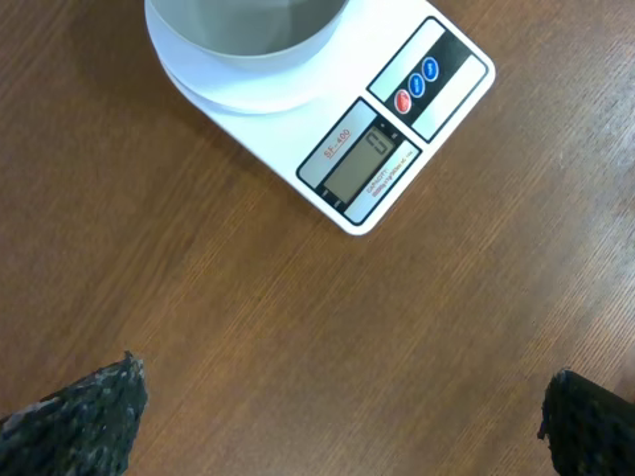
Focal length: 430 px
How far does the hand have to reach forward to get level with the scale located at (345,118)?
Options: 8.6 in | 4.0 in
8.6 in
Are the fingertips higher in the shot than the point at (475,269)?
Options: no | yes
no
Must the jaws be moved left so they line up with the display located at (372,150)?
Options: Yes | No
No
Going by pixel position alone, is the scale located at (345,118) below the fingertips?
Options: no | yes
no
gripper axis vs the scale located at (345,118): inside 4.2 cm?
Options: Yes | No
Yes
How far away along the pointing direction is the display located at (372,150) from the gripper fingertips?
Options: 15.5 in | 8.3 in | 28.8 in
8.3 in
